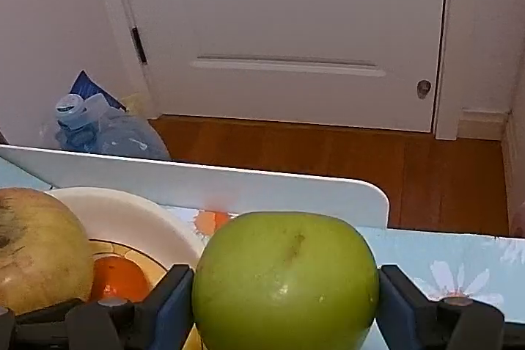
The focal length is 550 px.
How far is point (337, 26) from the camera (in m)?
1.241
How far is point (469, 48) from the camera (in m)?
1.208
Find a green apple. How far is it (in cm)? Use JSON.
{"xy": [287, 286], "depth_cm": 11.6}
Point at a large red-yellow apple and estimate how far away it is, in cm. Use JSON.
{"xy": [15, 250], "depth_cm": 20.6}
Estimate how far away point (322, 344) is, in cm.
11.8
